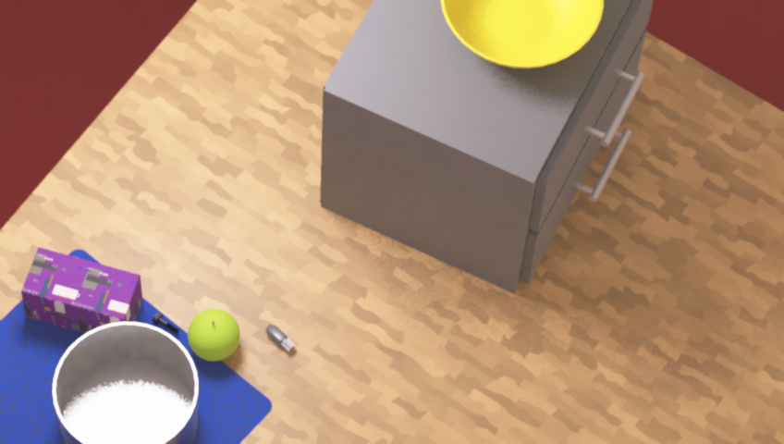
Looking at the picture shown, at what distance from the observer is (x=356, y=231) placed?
336.7cm

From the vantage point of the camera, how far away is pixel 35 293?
3.231m

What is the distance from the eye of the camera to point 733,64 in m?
4.559

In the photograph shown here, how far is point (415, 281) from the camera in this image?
3.338m

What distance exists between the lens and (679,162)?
343.0 cm

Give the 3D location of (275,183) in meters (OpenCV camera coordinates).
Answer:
(-0.148, -0.049, 3.395)

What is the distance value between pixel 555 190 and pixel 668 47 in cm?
40.8

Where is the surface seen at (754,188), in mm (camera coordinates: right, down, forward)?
(462, -43, 3417)

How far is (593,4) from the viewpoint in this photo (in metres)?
3.147

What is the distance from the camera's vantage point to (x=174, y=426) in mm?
3231

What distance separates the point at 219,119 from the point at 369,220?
0.246 meters

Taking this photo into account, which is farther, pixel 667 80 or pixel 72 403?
pixel 667 80

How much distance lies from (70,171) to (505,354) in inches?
23.53

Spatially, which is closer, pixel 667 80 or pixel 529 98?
pixel 529 98

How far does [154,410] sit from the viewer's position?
324.0cm

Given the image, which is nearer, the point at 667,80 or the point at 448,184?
the point at 448,184

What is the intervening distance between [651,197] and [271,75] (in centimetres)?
51.4
